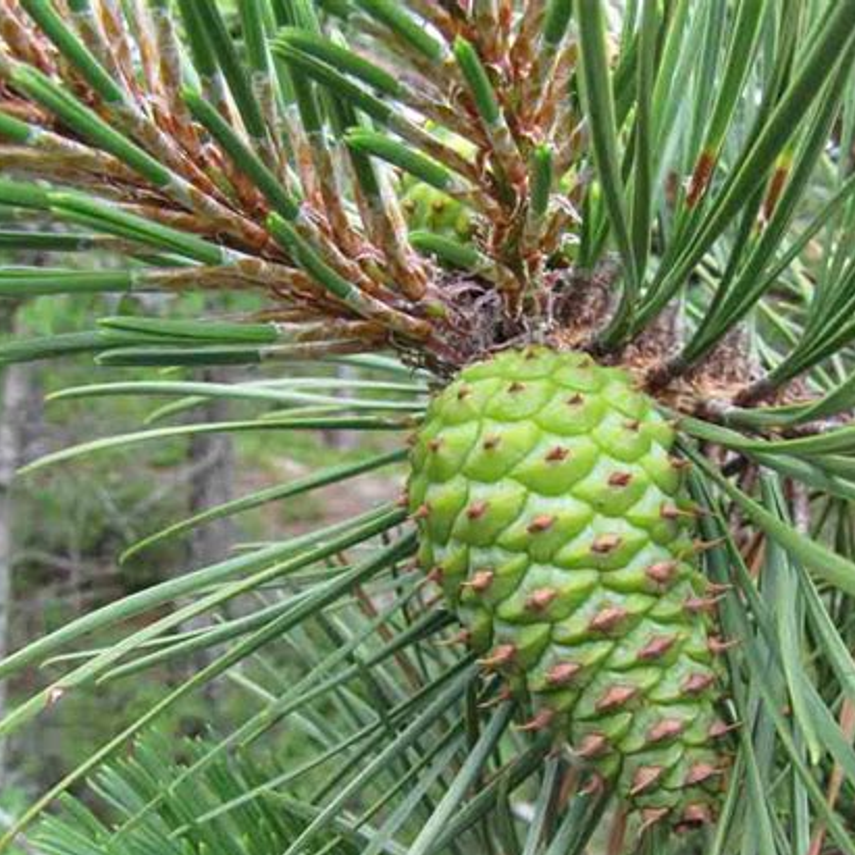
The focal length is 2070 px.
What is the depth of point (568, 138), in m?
0.290
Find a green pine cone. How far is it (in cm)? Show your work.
Position in the image: (579, 568)
Edge pixels: (487, 360), (691, 822)
Apparent size = √((691 − 487)² + (822 − 360)²) = 505 px
Physical size ≈ 6.9 cm
Depth = focal length × physical size ÷ apparent size = 2070 × 6.9 ÷ 505 = 28.3 cm
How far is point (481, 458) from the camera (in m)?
0.281
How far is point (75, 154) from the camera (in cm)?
27.4
